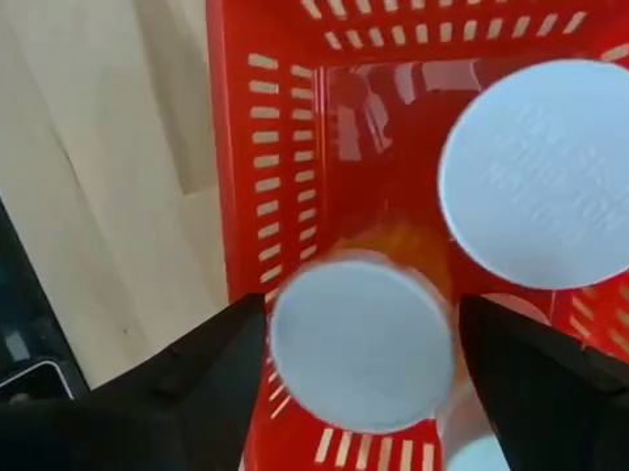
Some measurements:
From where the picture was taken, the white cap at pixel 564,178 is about 82 mm away.
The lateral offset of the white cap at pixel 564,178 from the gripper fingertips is 35 mm to the right.
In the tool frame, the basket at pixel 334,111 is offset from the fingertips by 8 mm to the left, 44 mm up and 65 mm forward.
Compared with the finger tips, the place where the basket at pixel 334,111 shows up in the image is higher.
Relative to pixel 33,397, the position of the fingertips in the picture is higher.
